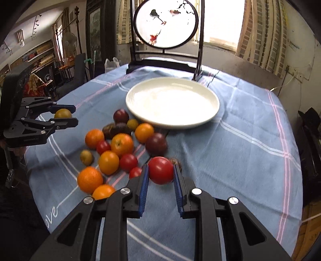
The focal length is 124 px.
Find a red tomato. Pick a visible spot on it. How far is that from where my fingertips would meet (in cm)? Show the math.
Where the fingertips would meet: at (162, 170), depth ≈ 12.9 cm
Red tomato: at (161, 170), depth ≈ 10.8 cm
Ahead = object depth - fingertip depth = 10.8 - 12.9 = -2.1 cm
Right of the fingertips ≈ -0.2 cm
Down from the fingertips ≈ -0.6 cm
Distance = √(ahead² + right² + down²) = √((-2.1)² + (-0.2)² + (-0.6)²) = 2.2 cm
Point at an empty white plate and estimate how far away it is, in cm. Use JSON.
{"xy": [172, 102], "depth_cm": 34.5}
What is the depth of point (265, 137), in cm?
25.3
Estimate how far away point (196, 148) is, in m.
0.24
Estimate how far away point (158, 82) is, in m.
0.40
